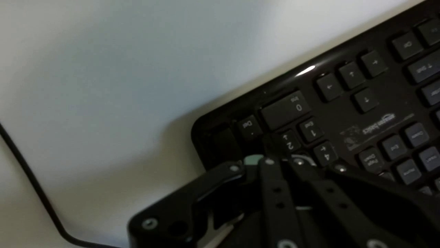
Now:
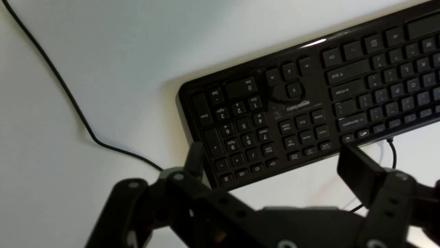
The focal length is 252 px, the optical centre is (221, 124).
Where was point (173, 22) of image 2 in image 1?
[172, 39]
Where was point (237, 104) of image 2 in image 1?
[285, 136]
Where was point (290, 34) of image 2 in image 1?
[335, 30]
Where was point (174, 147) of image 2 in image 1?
hidden
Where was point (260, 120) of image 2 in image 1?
[326, 156]
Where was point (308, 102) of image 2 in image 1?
[393, 115]
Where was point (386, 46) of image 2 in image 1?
out of view
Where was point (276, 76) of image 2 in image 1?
[334, 84]
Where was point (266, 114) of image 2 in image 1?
[334, 144]
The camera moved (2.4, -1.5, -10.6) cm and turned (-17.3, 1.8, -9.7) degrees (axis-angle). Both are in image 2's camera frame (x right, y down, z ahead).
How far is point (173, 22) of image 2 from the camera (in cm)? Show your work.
Same point in image 1: (172, 39)
Lens distortion: small
Without the rotation = (172, 39) rotated by (17.3, -1.8, 9.7) degrees = (179, -69)
Parallax in y = -69 - 22 = -91 px
Pixels from centre = -69 - 124 = -193 px
Depth = (focal length · move down - pixels from centre · move ahead) / parallax = (252 · (-1.5) - (-193) · (-10.6)) / (-91) = (-378 - 2045.8) / (-91) = -2423.8 / (-91) = 26.6 cm
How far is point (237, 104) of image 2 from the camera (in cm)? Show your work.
Same point in image 1: (285, 136)
Lens distortion: small
Without the rotation = (285, 136) rotated by (17.3, -1.8, 9.7) degrees = (282, 69)
Parallax in x = 282 - 237 = 45 px
Pixels from centre = 282 - 221 = 61 px
Depth = (focal length · move right - pixels from centre · move ahead) / parallax = (252 · 2.4 - 61 · (-10.6)) / 45 = (604.8 - (-646.6)) / 45 = 1251.4 / 45 = 27.8 cm
